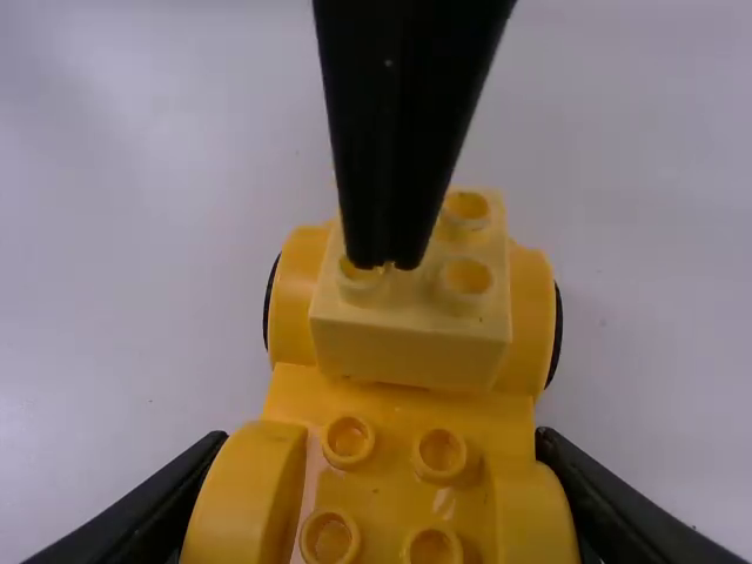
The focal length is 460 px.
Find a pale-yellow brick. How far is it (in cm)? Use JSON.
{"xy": [411, 350], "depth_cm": 7.5}
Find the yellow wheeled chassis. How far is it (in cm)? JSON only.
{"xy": [394, 405], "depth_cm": 8.7}
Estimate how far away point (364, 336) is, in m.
0.075
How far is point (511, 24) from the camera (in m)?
0.200
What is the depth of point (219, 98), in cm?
18.1
